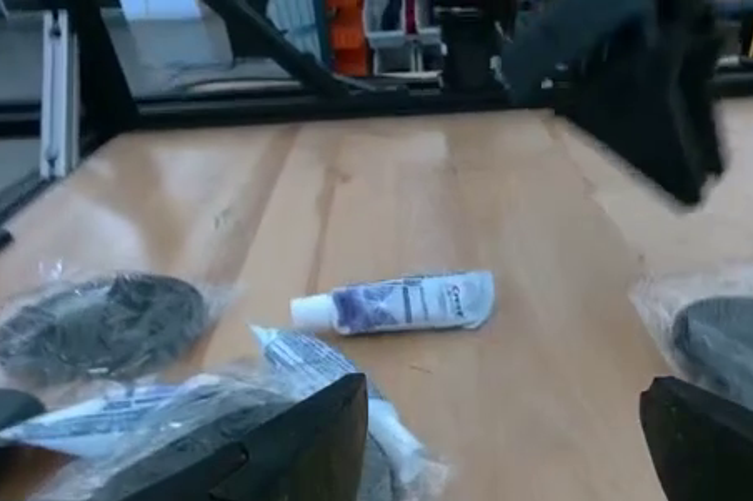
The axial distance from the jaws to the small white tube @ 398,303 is 5.8 in.
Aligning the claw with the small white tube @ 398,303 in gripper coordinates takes 1.4 in to the left and 1.4 in down.
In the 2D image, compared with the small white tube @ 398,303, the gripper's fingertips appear lower.
